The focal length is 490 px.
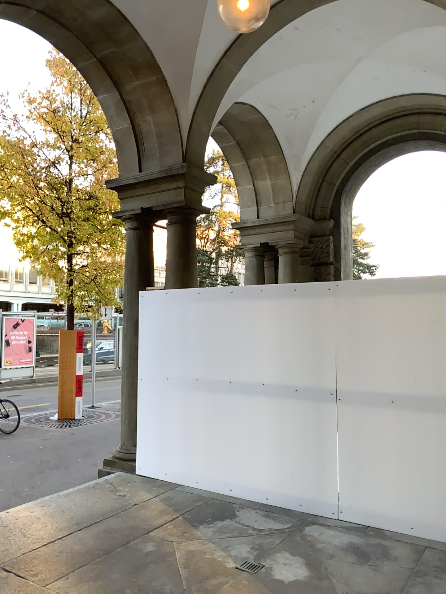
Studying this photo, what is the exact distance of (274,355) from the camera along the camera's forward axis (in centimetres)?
479

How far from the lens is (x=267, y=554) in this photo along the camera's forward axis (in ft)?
11.8

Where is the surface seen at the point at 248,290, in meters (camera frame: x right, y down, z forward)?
(0.27, 0.00, 4.97)

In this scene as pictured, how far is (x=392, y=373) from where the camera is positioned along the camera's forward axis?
416 cm

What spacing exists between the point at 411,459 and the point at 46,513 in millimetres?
3201

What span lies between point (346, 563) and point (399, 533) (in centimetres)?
74

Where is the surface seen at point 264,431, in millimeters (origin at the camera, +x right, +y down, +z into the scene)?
(414, 1366, 4770)

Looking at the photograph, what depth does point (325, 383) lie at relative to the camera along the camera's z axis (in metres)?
4.48

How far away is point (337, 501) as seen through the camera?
14.2 ft

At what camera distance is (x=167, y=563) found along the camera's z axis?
3.44 meters

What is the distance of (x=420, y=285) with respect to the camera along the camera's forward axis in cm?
410

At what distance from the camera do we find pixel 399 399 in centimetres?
411

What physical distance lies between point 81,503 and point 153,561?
1.44 meters

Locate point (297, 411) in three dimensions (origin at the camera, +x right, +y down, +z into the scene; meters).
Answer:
(0.70, 1.12, 4.61)

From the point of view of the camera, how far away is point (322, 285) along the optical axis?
459cm
